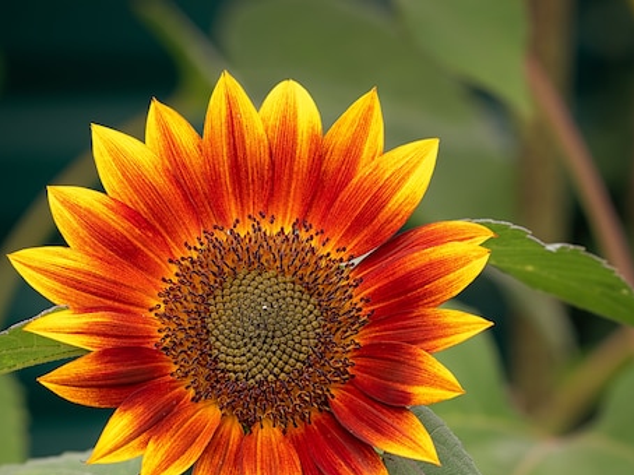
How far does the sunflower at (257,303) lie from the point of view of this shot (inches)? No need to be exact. About 18 in
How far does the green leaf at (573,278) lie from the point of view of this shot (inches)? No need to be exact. About 19 in
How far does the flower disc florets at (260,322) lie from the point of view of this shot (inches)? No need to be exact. About 18 in
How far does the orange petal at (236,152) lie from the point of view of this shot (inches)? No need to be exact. About 18 in
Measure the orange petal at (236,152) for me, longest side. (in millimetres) About 36 mm
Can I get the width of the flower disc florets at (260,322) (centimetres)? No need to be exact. About 5 cm
